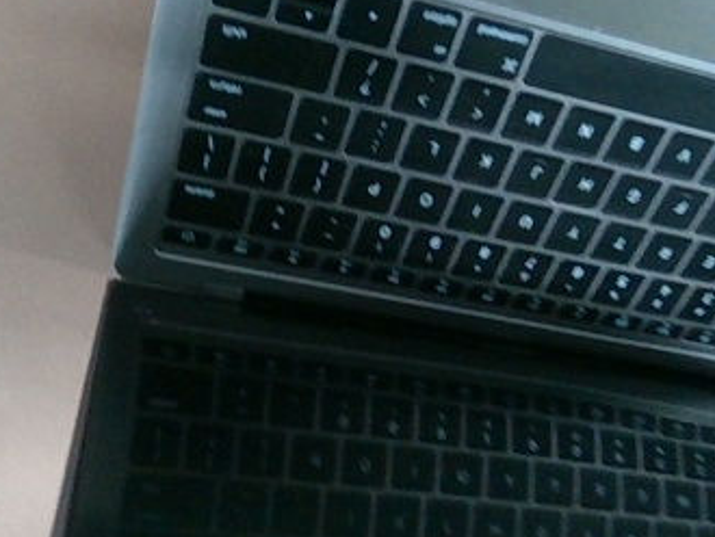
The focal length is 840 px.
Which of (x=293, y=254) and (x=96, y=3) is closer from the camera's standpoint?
(x=96, y=3)

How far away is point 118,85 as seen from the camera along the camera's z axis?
258mm

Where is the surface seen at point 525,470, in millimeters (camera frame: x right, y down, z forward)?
(49, 60, 252)

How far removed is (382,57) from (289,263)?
79 mm

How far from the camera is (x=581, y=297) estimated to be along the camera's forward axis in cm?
32.3

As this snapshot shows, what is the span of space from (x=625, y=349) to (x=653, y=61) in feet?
0.388

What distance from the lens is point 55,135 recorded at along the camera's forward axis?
264mm

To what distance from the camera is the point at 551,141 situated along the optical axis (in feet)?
0.937

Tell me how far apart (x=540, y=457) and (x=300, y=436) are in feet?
0.263

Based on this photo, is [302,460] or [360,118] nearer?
[302,460]

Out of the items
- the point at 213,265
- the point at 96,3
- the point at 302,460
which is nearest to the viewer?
the point at 302,460

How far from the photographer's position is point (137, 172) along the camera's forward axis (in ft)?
0.883

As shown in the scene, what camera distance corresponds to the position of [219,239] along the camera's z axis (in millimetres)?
287

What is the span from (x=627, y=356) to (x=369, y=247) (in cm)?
12.0

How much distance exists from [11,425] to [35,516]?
2.17 inches

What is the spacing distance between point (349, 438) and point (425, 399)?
0.114 feet

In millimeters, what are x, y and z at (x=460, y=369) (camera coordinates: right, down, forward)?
(33, 33, 276)

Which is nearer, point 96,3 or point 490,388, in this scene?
point 96,3

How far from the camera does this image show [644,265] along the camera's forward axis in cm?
31.9

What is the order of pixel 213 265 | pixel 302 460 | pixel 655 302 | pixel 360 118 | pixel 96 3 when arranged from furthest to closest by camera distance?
pixel 655 302, pixel 213 265, pixel 360 118, pixel 96 3, pixel 302 460

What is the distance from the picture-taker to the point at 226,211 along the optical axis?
281 mm

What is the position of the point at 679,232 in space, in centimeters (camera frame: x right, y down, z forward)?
(11.5, -1.3, 31.4)

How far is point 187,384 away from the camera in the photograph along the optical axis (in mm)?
221
